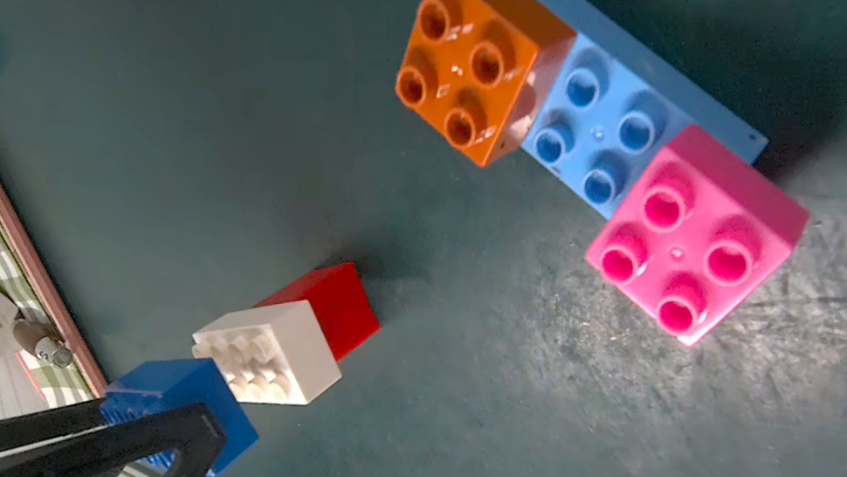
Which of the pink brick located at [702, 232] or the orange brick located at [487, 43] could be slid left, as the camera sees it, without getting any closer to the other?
The orange brick
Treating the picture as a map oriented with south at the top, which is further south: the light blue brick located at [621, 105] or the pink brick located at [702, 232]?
The light blue brick
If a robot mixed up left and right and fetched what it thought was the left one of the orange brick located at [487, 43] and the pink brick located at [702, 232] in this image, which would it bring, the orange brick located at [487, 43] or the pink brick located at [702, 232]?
The pink brick
